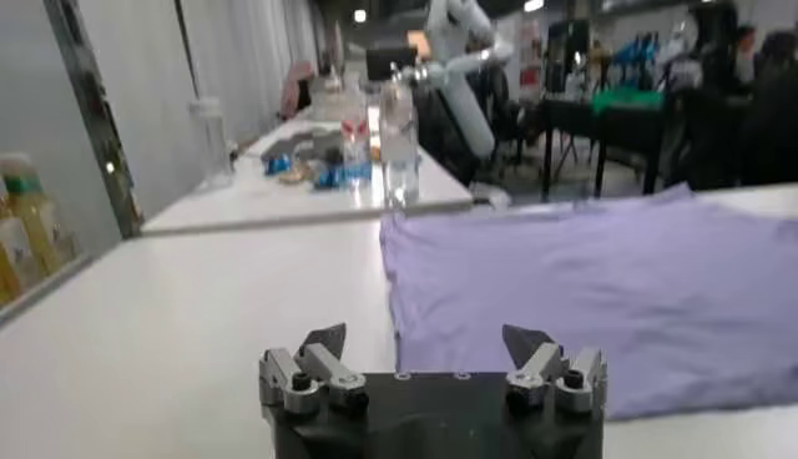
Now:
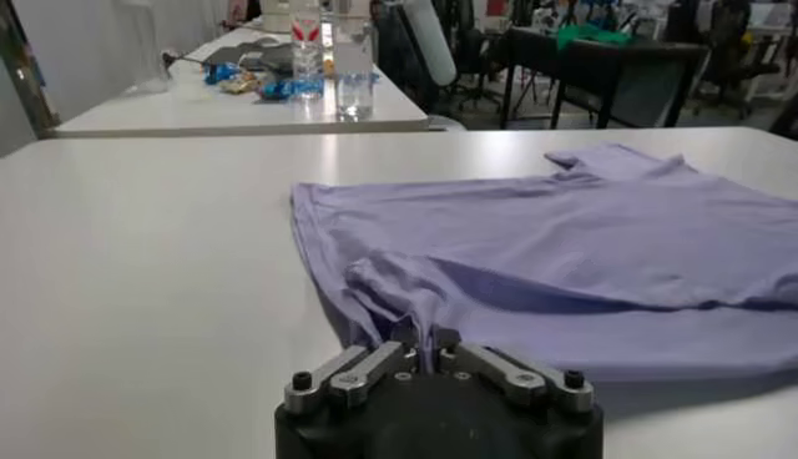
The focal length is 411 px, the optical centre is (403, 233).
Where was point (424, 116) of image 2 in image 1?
[468, 195]
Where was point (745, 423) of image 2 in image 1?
out of view
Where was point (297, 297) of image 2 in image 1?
hidden
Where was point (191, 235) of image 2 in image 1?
[258, 329]
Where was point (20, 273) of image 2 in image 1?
[109, 372]
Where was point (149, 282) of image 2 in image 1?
[221, 380]
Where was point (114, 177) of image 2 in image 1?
[187, 272]
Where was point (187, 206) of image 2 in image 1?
[253, 299]
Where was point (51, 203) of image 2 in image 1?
[135, 301]
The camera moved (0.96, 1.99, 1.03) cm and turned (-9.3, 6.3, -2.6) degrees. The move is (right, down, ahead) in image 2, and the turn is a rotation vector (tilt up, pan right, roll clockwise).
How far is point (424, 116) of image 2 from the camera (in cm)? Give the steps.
Same point in image 1: (468, 195)
Lens distortion: small
With the camera's turn undone = (468, 195) rotated by (9.3, -6.3, 2.6) degrees = (427, 129)
Disparity in y = 129 - 116 = 13 px
Pixels from centre = 129 - 233 = -104 px
Depth = (focal length · move down - pixels from centre · move ahead) / disparity = (411 · 1.99 - (-104) · 1.03) / 13 = (817.89 - (-107.12)) / 13 = 925.01 / 13 = 71.2 cm
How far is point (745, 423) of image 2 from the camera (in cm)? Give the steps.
Same point in image 1: out of view, so can't triangulate
Estimated depth ≈ 22.3 cm
